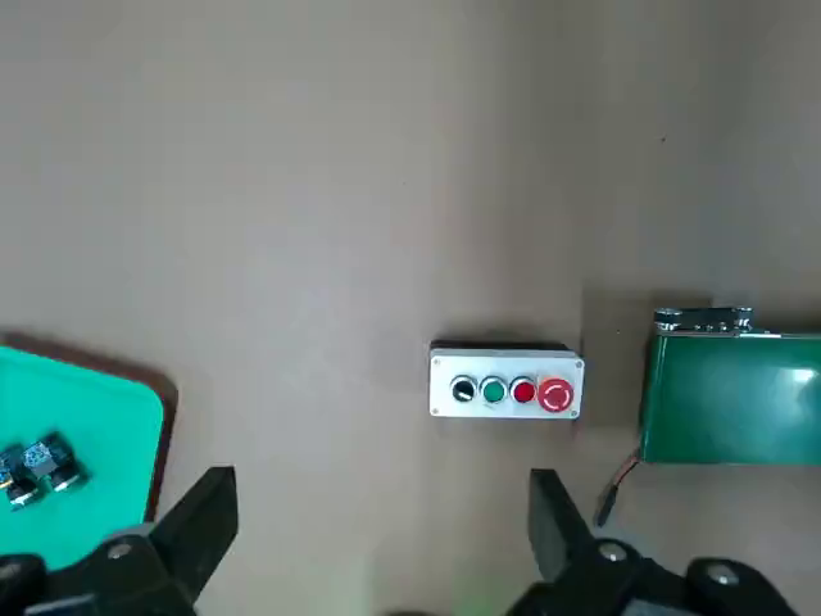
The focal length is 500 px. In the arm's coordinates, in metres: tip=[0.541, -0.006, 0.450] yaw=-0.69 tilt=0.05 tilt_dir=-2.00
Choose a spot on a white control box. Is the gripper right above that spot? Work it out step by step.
White control box: pixel (500, 384)
Going straight down, the gripper lands at: (407, 292)
Offset right in the image ≈ 0.102 m
Offset up in the image ≈ -0.094 m
Image right, in the arm's axes = (cos(yaw), sin(yaw)) = (cos(-0.69), sin(-0.69)) = (0.771, -0.637)
Image up, in the arm's axes = (-sin(yaw), cos(yaw)) = (0.637, 0.771)
Move = offset right × image right + offset up × image up = 0.102 × (0.771, -0.637) + (-0.094) × (0.637, 0.771) = (0.019, -0.137) m
Goal = tip + move = (0.541, -0.006) + (0.019, -0.137) = (0.560, -0.143) m
Distance to move = √(0.019² + (-0.137)²) = 0.138 m
Lined up (within 0.02 m)? 0.138 ≥ 0.02, so no
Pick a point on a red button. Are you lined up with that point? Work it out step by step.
Red button: pixel (554, 390)
Going straight down, the gripper lands at: (407, 292)
Offset right in the image ≈ 0.160 m
Offset up in the image ≈ -0.099 m
Image right, in the arm's axes = (cos(yaw), sin(yaw)) = (cos(-0.69), sin(-0.69)) = (0.771, -0.637)
Image up, in the arm's axes = (-sin(yaw), cos(yaw)) = (0.637, 0.771)
Move = offset right × image right + offset up × image up = 0.160 × (0.771, -0.637) + (-0.099) × (0.637, 0.771) = (0.060, -0.178) m
Goal = tip + move = (0.541, -0.006) + (0.060, -0.178) = (0.601, -0.184) m
Distance to move = √(0.060² + (-0.178)²) = 0.188 m
Lined up (within 0.02 m)? 0.188 ≥ 0.02, so no
